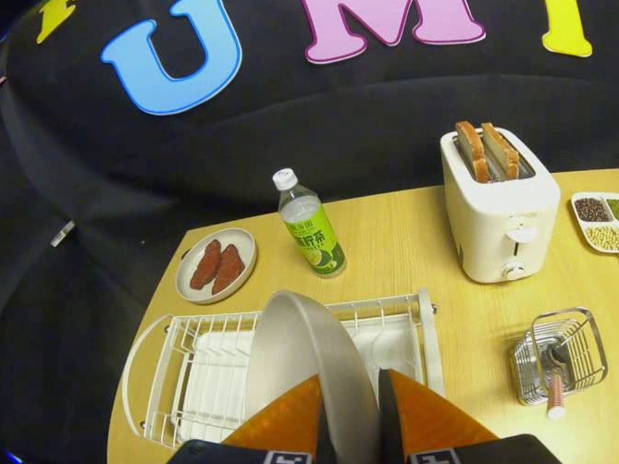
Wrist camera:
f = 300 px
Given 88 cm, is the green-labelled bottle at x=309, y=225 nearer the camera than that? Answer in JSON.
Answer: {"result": true}
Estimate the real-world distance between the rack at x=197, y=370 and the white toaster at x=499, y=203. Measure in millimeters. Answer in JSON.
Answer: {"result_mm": 495}
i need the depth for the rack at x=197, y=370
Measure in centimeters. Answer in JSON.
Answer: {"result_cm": 41.0}
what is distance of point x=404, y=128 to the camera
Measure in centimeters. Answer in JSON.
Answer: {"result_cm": 56.2}
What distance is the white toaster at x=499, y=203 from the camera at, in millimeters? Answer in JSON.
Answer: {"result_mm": 277}
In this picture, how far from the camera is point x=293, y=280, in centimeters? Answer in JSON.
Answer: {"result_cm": 50.8}
